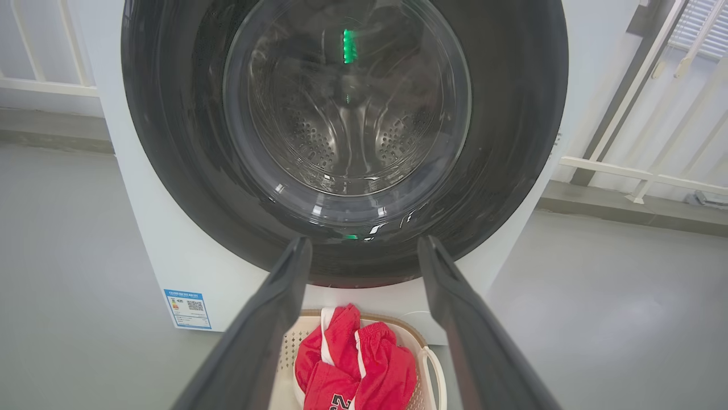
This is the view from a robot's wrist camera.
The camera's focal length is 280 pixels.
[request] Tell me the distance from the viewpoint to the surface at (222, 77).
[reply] Roughly 33.1 cm.
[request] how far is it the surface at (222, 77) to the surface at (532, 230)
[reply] Roughly 121.9 cm.
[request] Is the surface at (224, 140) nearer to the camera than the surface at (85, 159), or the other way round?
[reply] The surface at (224, 140).
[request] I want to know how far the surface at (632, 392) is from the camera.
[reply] Roughly 57.5 cm.
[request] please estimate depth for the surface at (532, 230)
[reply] Roughly 114.0 cm.
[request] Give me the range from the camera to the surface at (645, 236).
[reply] Roughly 120.3 cm.
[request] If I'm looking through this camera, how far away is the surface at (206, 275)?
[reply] Roughly 48.4 cm.
